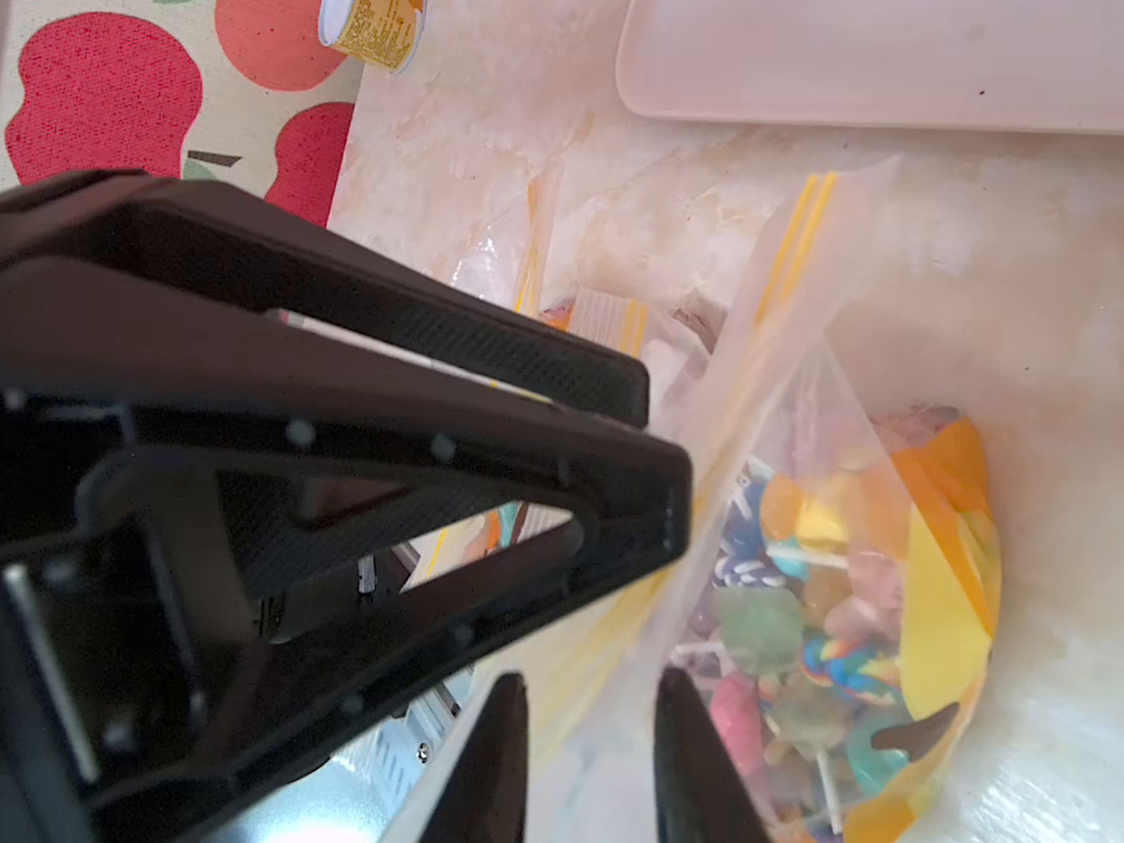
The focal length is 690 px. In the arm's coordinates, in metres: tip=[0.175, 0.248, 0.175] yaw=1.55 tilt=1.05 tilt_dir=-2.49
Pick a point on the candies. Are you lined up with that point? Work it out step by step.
Candies: pixel (817, 631)
Spot straight below the gripper: (586, 712)
Error right in the picture ≈ -0.025 m (measured in the arm's xy plane; from this camera angle, the point appears right of the landing spot)
Error up in the picture ≈ -0.001 m
Picture right, in the arm's axes = (cos(yaw), sin(yaw)) = (cos(1.55), sin(1.55)) = (0.021, 1.000)
Picture up, in the arm's axes = (-sin(yaw), cos(yaw)) = (-1.000, 0.021)
Move = error right × picture right + error up × picture up = -0.025 × (0.021, 1.000) + (-0.001) × (-1.000, 0.021) = (0.000, -0.025) m
Goal = tip + move = (0.175, 0.248) + (0.000, -0.025) = (0.175, 0.223) m
Length of the move = √(0.000² + (-0.025)²) = 0.025 m
Lined up (within 0.02 m)? 0.025 ≥ 0.02, so no
